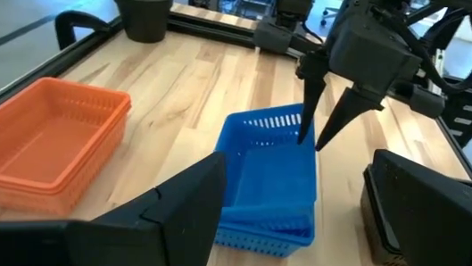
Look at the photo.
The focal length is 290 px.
Input: How far must the end effector move forward until its tips are level with the red-orange baskets @ (46, 139)? No need to be exact.
Output: 0.23 m.
Input: By how much, and which way, is the red-orange baskets @ (46, 139) off to the side of the gripper? No need to be exact.
Output: Left by 0.30 m.
